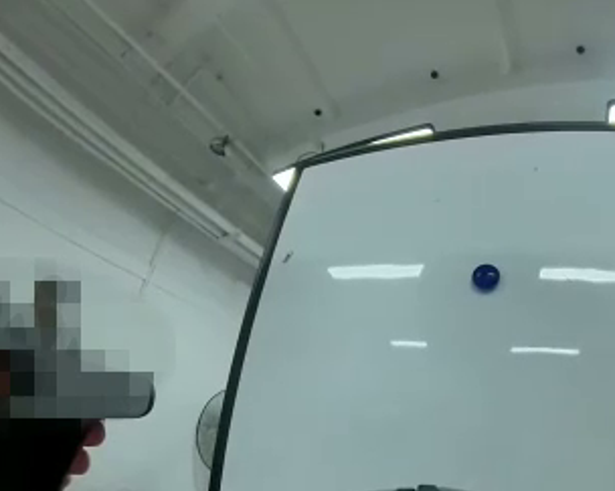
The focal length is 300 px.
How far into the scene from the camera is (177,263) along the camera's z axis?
298.3 cm

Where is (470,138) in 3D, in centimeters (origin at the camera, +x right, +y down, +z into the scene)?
(23.2, -17.6, 42.9)

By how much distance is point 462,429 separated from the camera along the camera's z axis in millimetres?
213

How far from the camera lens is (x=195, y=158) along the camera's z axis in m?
2.97

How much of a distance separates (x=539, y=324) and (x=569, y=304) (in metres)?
0.04

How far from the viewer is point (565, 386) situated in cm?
18.0

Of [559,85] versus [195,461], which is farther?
[195,461]

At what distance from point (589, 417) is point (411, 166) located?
40.3 cm

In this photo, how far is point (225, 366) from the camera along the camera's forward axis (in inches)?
117.43

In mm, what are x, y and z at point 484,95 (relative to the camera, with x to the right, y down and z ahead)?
(1212, -1208, 2051)

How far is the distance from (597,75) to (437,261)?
96.80 inches

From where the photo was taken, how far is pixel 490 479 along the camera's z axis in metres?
0.17

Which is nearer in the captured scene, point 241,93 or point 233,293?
point 241,93

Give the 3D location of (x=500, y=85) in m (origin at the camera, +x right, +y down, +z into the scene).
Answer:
(1.300, -1.287, 1.971)

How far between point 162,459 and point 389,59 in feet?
12.00

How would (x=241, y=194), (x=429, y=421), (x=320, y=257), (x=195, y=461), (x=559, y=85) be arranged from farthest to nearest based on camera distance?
1. (x=241, y=194)
2. (x=195, y=461)
3. (x=559, y=85)
4. (x=320, y=257)
5. (x=429, y=421)

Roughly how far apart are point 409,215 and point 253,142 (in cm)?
309.4

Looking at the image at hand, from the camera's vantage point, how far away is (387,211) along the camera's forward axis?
0.42m

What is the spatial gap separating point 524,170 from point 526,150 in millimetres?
44

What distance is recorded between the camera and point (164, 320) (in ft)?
9.04

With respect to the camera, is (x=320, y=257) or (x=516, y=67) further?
(x=516, y=67)

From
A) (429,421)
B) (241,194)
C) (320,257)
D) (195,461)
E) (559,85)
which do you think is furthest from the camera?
(241,194)

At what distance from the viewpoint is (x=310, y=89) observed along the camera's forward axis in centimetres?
264.8
